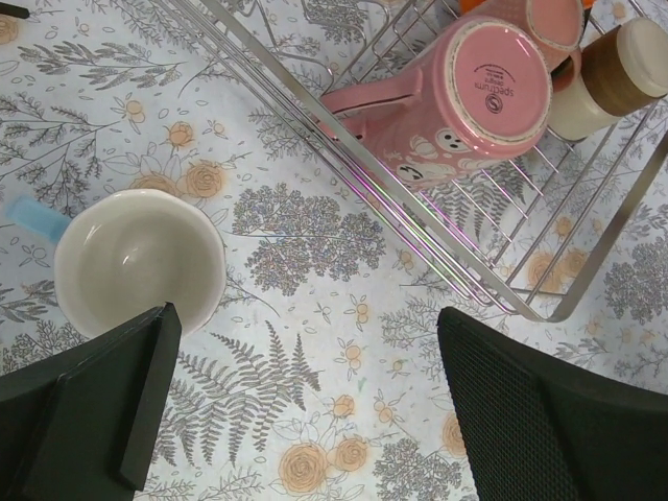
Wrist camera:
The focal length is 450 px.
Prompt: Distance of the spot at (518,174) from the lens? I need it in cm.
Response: 44.8 cm

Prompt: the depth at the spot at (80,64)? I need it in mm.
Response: 320 mm

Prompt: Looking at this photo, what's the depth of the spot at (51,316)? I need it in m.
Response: 0.299 m

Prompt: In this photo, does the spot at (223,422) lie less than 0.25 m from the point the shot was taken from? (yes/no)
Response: No

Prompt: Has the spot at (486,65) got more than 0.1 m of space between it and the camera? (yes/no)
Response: Yes

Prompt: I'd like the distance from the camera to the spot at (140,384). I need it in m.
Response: 0.113 m

